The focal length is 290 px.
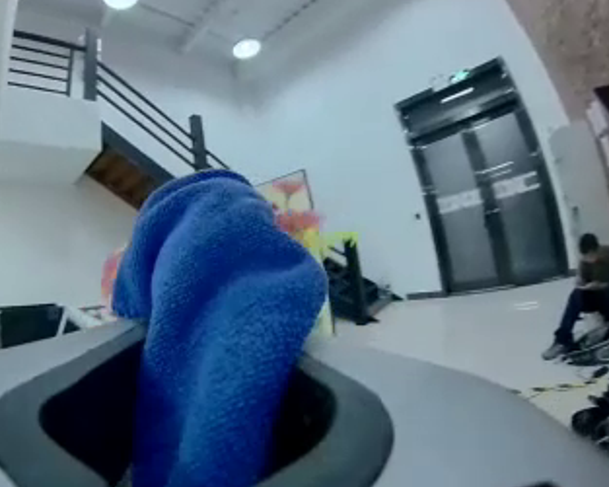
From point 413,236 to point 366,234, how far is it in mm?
792

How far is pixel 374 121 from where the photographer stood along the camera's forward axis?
515.9 centimetres

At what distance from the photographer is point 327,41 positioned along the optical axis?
17.383 feet

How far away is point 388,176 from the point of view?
5.193 metres

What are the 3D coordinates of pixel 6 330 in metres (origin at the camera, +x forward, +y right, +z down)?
(2.282, -3.240, 1.255)

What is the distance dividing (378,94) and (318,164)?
5.651ft

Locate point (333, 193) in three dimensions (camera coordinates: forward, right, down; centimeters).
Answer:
(570.5, 56.6, -91.5)

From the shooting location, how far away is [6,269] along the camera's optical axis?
8.119 feet

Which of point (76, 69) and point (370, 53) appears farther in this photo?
point (370, 53)

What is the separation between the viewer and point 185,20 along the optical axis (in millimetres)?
4510

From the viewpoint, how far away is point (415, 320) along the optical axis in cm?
417.1

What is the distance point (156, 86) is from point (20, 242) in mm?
3739

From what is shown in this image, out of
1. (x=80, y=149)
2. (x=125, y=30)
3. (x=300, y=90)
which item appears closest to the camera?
(x=80, y=149)

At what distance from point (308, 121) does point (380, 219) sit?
7.820ft

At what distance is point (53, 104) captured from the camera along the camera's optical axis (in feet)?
6.583

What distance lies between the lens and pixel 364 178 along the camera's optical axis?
5.398 metres

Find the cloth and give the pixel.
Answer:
[205,378]

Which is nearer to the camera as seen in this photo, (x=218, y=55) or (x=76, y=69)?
(x=76, y=69)
